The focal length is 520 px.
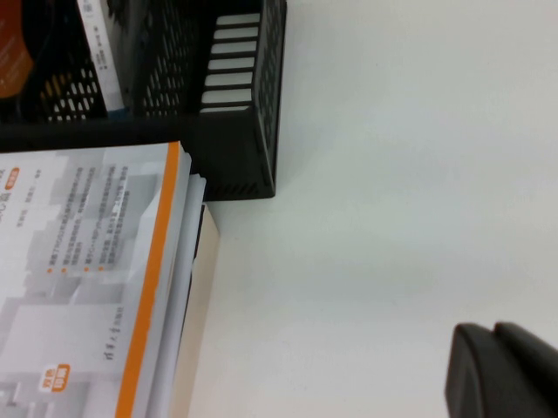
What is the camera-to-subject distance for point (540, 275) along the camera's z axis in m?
0.348

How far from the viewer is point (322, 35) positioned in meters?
0.522

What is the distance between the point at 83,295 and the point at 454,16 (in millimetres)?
433

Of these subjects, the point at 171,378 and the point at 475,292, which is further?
the point at 475,292

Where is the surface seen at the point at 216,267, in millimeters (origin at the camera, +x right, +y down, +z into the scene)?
(-40, 38, 378)

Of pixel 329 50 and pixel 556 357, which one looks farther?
pixel 329 50

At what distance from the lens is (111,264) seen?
0.303m

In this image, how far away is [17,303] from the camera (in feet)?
0.968

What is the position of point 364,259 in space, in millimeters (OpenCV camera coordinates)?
(66, 31, 369)

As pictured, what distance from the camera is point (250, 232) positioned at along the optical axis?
393mm

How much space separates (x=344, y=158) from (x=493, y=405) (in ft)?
1.154

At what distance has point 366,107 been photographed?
1.498ft

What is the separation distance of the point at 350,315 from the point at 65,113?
27.4 centimetres

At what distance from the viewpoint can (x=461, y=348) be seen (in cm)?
10.9

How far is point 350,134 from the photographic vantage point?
0.440 m

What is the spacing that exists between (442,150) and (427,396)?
0.647 ft

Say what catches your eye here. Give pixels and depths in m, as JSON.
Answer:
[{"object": "stand", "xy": [241, 131], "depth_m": 0.349}]

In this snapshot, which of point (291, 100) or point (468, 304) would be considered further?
point (291, 100)
